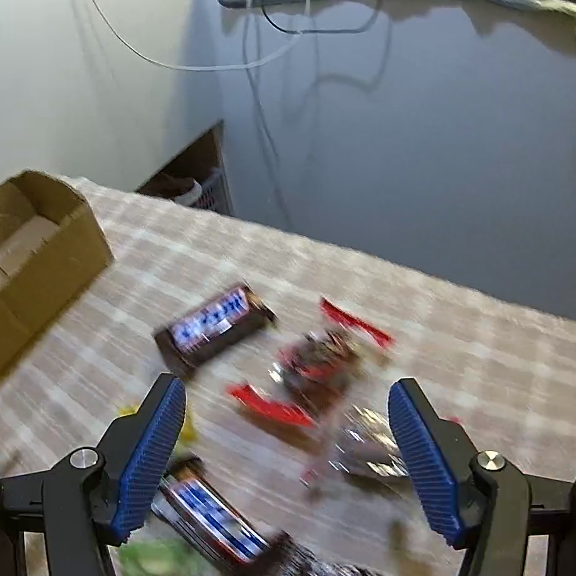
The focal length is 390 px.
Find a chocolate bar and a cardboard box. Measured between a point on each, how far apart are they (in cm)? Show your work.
Chocolate bar: at (225, 319), depth ≈ 24.1 cm
Cardboard box: at (20, 308), depth ≈ 23.9 cm
Offset across the image ≈ 15.9 cm
Depth offset = 24.1 − 23.9 = 0.2 cm
Distance = √(offset across the image² + depth offset²) = √(15.9² + 0.2²) = 15.9 cm
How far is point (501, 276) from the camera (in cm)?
70.1
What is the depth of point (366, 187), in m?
0.73
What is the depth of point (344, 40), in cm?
53.3
